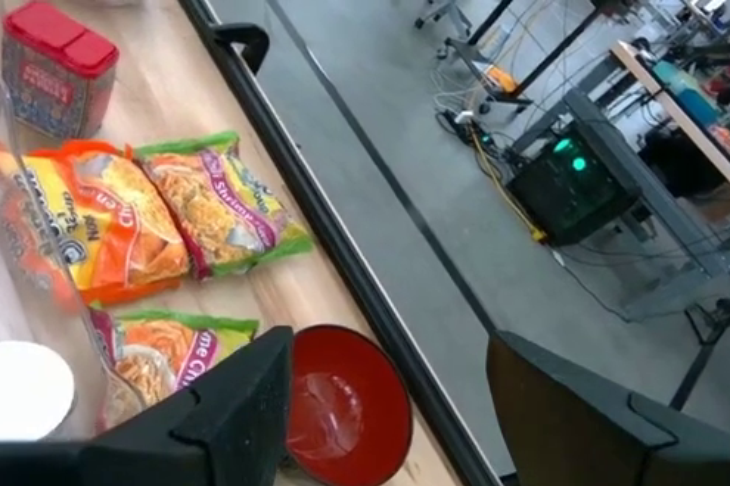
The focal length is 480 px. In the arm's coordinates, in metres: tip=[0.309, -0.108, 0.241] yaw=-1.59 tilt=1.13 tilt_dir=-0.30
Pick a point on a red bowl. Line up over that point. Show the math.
Red bowl: pixel (341, 413)
Spot straight below the gripper: below the image
Offset right in the image ≈ 0.112 m
Offset up in the image ≈ 0.090 m
Image right, in the arm's axes = (cos(yaw), sin(yaw)) = (cos(-1.59), sin(-1.59)) = (-0.019, -1.000)
Image up, in the arm's axes = (-sin(yaw), cos(yaw)) = (1.000, -0.019)
Move = offset right × image right + offset up × image up = 0.112 × (-0.019, -1.000) + 0.090 × (1.000, -0.019) = (0.088, -0.114) m
New position = tip + move = (0.309, -0.108) + (0.088, -0.114) = (0.397, -0.222) m
Length of the move = √(0.088² + (-0.114)²) = 0.144 m
Lined up before the move (within 0.02 m)? 0.144 ≥ 0.02, so no
